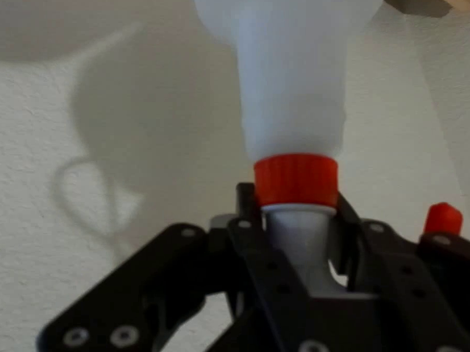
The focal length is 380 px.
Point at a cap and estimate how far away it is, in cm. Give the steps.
Pixel: (295, 176)
Opposite edges: (255, 179), (337, 180)
Size in pixels = sqrt((337 - 255)^2 + (180 - 179)^2) = 82 px
Actual size: about 3.2 cm
Distance from the camera = focal length * actual size / size in pixels = 380 * 3.2 / 82 = 14.8 cm
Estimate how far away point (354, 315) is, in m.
0.090
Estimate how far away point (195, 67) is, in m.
0.436
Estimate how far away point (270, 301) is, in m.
0.084
